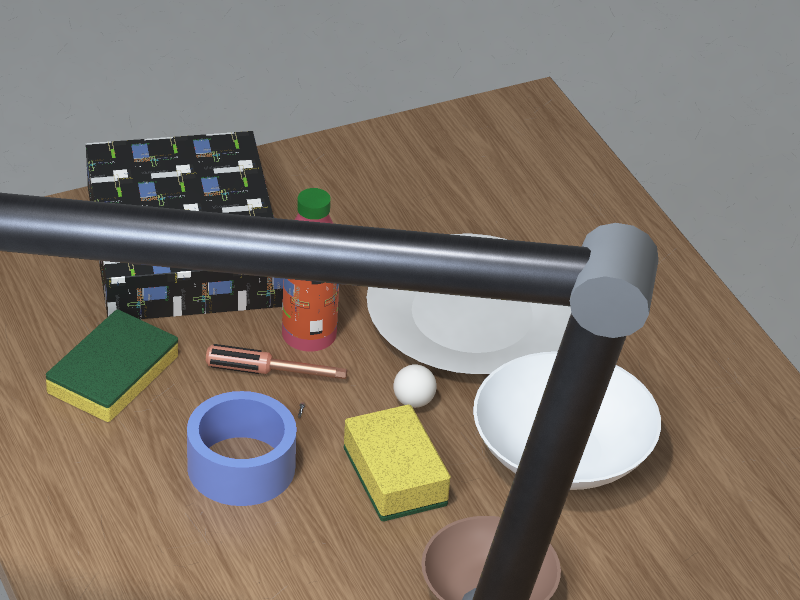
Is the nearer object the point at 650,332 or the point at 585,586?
the point at 585,586

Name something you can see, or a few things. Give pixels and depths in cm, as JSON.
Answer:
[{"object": "ball", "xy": [415, 386], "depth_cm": 217.0}]

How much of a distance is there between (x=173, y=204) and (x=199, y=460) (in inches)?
13.29

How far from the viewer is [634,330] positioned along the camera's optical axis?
1.57 meters

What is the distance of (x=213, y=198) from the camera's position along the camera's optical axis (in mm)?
2325

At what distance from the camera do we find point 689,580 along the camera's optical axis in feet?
6.73

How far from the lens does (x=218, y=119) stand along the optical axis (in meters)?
3.98

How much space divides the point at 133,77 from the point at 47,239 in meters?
2.46

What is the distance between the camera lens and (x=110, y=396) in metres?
2.15

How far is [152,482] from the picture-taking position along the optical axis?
2108mm

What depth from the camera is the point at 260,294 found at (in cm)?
227.7

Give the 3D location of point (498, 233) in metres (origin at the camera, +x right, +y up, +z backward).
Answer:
(0.099, 0.067, -2.395)

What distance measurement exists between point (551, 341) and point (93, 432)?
0.44 m

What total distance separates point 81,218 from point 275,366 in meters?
0.61

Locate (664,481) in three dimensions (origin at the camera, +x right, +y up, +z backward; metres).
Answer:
(0.239, -0.164, -2.142)

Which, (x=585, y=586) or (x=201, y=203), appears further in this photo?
(x=201, y=203)

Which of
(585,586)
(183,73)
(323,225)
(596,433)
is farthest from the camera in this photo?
(183,73)

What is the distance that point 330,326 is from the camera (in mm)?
2239
